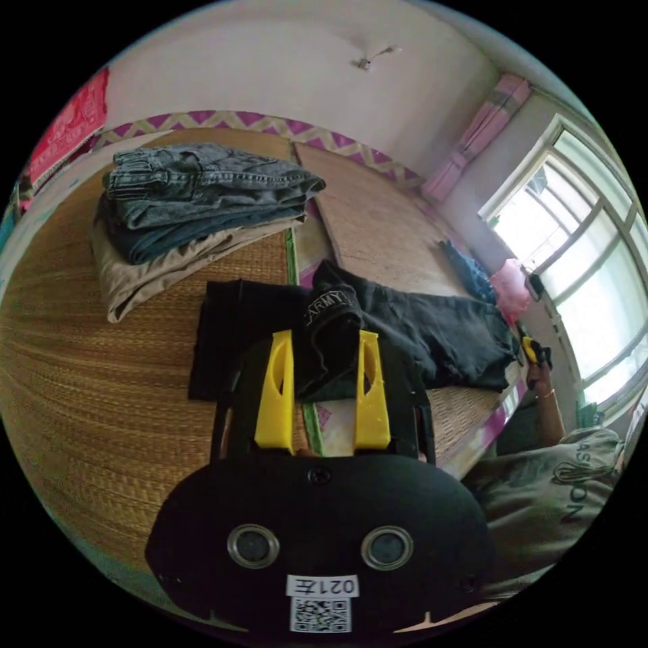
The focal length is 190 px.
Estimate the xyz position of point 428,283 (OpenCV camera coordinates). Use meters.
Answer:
(0.298, -0.132, 0.504)

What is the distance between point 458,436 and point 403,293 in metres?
0.325

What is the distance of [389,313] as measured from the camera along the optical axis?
34.0cm

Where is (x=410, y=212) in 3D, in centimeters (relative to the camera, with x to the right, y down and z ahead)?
(46.1, -63.9, 89.0)

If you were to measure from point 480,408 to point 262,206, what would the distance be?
2.054 ft

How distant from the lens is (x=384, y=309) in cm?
33.7

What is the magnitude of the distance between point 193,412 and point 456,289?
2.514ft

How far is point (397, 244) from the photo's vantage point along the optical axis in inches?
21.92

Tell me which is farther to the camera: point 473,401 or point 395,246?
point 395,246

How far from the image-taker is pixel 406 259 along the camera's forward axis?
20.44 inches

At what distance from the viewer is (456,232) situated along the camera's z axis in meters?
1.324

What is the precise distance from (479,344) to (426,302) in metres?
0.222

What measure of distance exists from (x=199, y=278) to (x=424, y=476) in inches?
11.67

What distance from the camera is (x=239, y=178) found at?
7.77 inches

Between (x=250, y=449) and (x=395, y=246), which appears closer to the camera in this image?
(x=250, y=449)

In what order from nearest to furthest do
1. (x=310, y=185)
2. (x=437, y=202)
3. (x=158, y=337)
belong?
(x=158, y=337)
(x=310, y=185)
(x=437, y=202)

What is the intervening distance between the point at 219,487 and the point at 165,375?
18.2 cm

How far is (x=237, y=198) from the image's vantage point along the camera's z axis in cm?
22.2

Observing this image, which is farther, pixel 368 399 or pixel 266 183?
pixel 266 183

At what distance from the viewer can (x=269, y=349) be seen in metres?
0.100

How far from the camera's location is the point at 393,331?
0.319m

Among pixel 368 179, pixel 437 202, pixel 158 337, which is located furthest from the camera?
pixel 437 202

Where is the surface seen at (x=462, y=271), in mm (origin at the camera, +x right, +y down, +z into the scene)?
(566, -238, 659)
